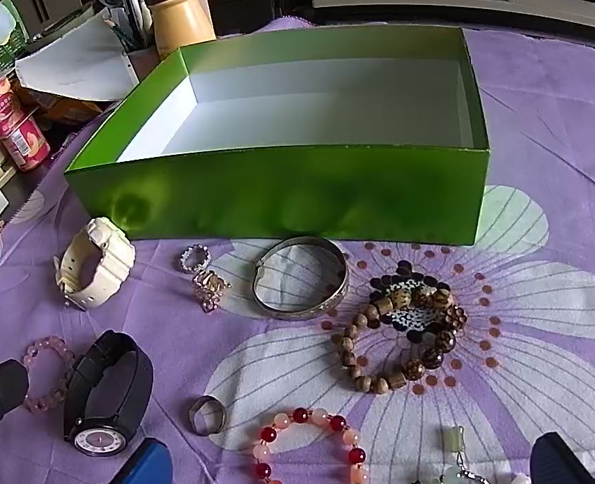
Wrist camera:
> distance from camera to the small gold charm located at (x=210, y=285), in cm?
25.7 cm
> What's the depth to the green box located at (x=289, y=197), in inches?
10.0 in
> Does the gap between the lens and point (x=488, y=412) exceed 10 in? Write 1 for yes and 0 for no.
0
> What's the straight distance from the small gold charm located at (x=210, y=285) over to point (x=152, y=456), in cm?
16.3 cm
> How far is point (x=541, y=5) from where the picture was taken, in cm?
144.6 cm
